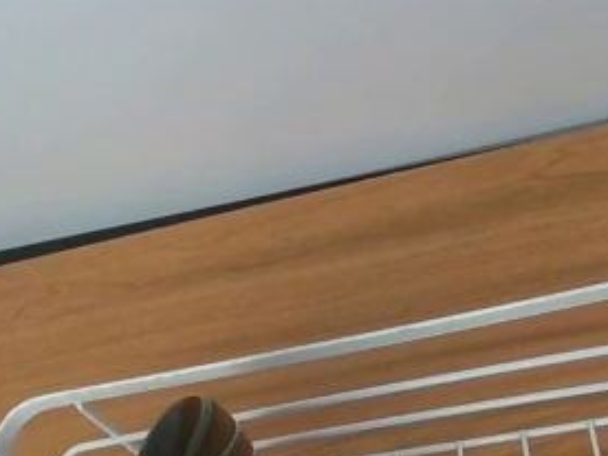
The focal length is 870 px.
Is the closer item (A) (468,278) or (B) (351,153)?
(A) (468,278)

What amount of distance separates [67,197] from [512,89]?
0.28 metres

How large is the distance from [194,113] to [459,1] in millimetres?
156

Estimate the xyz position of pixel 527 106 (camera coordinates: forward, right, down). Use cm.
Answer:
(47.3, 12.2, -6.6)

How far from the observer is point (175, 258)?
530 mm

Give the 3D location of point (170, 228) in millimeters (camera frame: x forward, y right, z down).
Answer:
(545, -82, 1)

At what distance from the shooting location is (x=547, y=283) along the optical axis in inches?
17.05

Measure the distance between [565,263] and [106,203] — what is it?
28.7 centimetres

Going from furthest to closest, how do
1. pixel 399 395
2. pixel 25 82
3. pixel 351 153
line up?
pixel 351 153, pixel 25 82, pixel 399 395

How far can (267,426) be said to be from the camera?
1.468ft

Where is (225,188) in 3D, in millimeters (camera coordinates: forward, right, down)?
(541, -47, -23)

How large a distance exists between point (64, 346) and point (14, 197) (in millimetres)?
102

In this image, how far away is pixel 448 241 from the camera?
468 millimetres

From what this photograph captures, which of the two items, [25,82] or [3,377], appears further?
[3,377]

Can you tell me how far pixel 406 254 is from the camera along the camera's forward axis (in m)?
0.47

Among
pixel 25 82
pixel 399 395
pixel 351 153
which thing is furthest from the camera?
pixel 351 153

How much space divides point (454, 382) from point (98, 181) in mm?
254

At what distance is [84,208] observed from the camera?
56.3cm

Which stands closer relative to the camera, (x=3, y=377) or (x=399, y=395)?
(x=399, y=395)

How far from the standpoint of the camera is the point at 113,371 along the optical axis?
0.50 meters

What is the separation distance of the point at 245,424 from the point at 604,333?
190 millimetres

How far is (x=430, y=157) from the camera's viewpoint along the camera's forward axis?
51.2 cm

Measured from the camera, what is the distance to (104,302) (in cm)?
53.2
